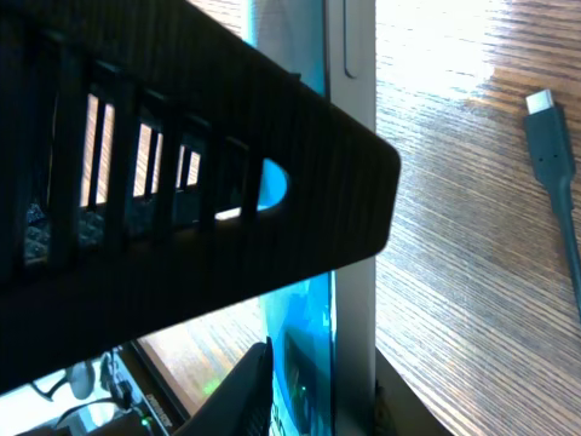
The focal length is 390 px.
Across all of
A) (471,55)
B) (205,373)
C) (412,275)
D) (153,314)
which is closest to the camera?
(153,314)

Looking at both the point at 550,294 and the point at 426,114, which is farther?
the point at 426,114

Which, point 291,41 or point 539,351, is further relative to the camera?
point 539,351

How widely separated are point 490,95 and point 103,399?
489 mm

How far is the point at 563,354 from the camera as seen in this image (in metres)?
0.135

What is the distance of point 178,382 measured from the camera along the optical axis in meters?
0.401

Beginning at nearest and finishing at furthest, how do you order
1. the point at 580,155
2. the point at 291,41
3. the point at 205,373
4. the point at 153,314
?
the point at 153,314, the point at 291,41, the point at 580,155, the point at 205,373

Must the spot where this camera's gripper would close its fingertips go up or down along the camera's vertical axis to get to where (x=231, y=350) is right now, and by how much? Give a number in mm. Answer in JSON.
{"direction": "down", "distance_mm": 69}

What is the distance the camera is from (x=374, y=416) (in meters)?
0.068

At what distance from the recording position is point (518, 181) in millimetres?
137

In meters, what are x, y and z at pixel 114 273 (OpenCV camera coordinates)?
(-0.016, 0.005, 0.037)

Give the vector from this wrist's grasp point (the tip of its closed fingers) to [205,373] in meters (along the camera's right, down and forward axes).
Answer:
(-0.081, 0.103, 0.258)

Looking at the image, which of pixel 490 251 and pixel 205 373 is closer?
pixel 490 251

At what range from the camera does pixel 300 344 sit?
7.5cm

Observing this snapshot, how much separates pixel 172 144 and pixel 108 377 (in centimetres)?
49.8

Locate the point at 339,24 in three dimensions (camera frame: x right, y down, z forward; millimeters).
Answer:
(8, -30, 60)

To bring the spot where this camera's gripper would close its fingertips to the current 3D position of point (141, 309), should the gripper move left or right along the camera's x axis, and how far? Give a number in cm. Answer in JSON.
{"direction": "left", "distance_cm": 2.0}

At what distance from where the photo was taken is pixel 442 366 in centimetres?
17.3

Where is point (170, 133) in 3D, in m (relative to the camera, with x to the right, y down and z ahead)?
(-0.012, -0.009, 0.042)

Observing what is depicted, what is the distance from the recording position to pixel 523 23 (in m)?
0.128

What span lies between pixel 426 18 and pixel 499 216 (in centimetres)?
8.3

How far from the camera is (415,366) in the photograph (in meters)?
0.184

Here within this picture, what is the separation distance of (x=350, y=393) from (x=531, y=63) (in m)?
0.125

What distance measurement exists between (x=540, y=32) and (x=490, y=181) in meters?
0.052

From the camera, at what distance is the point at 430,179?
0.534ft

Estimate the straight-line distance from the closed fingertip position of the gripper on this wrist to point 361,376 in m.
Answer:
0.026
